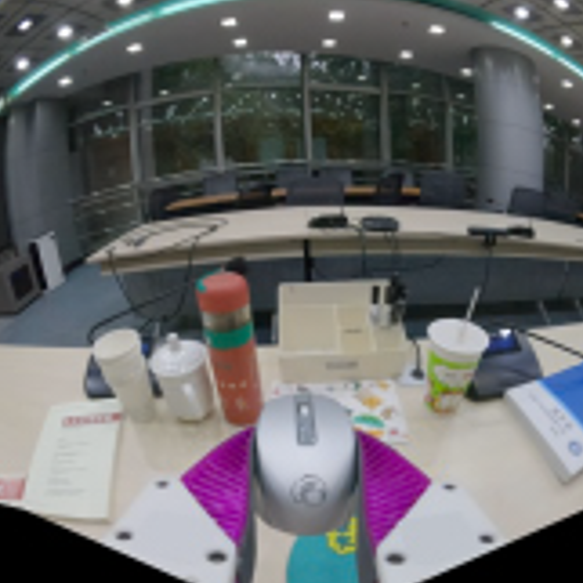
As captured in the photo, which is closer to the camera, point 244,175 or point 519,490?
point 519,490

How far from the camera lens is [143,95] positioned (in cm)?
395.8

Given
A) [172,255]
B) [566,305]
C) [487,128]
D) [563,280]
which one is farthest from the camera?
[487,128]

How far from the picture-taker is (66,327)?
2.40 m

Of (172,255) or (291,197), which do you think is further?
(291,197)

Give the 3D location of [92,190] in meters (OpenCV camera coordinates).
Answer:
(-3.399, -1.787, 4.407)

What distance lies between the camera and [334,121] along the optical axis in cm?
461.6

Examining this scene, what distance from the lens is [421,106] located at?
4.51 metres

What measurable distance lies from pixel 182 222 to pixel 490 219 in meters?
2.27

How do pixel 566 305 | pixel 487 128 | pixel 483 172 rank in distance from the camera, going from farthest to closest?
1. pixel 483 172
2. pixel 487 128
3. pixel 566 305

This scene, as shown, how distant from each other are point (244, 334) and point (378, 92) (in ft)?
17.90

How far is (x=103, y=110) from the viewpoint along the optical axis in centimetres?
389.3

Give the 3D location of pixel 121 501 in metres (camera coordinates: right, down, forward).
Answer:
(-0.233, 0.273, 0.304)

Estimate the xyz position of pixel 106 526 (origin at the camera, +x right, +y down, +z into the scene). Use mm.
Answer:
(-244, 293, 260)

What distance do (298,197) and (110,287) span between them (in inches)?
92.86

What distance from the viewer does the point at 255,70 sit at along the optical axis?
4.09m

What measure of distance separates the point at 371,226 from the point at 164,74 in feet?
15.37

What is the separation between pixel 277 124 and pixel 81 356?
15.799 ft

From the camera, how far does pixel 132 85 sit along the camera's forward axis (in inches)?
150.26

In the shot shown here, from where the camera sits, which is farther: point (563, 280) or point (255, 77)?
point (255, 77)

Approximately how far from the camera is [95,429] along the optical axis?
41.3cm

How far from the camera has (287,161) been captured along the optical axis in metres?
4.78

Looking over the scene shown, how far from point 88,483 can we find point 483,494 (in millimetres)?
535
